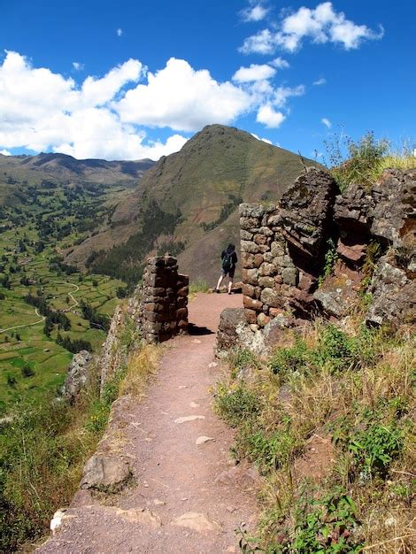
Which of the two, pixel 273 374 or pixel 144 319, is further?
pixel 144 319

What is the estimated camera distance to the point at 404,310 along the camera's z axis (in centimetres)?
625

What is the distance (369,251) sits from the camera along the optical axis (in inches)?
307

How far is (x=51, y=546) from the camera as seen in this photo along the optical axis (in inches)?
173

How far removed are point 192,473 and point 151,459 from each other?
0.80m

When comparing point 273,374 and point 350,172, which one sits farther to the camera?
point 350,172

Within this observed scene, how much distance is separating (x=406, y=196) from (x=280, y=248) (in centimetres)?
319

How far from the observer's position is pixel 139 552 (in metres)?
4.33

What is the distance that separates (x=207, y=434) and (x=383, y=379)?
128 inches

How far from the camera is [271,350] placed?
27.6 feet

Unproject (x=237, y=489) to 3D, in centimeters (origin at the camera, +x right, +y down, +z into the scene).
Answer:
(38, 274, 543)

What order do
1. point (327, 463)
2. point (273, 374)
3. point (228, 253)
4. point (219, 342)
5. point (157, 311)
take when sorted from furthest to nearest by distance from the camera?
point (228, 253) → point (157, 311) → point (219, 342) → point (273, 374) → point (327, 463)

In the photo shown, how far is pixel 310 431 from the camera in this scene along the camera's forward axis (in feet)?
17.6

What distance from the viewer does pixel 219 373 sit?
10.0 m

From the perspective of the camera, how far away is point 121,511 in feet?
16.5

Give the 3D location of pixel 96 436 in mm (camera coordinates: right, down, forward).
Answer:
(-2162, 3085, 8156)

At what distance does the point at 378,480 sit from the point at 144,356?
25.9 feet

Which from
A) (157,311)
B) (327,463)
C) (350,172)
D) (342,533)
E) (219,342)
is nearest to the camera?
(342,533)

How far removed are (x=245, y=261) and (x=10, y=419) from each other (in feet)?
27.3

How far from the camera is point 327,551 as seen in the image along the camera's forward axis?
3473 millimetres

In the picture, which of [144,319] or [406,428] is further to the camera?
[144,319]

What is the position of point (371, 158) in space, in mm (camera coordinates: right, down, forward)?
(3368, -2437, 8711)

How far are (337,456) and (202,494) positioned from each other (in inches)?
77.6
